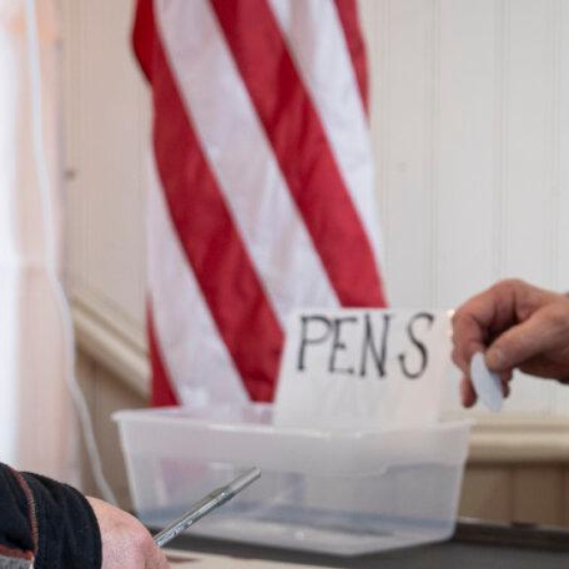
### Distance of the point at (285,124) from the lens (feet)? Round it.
roughly 8 ft

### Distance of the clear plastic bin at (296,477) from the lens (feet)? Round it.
roughly 6 ft

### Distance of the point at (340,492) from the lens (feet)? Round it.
roughly 6 ft

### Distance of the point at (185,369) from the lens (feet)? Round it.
roughly 8 ft

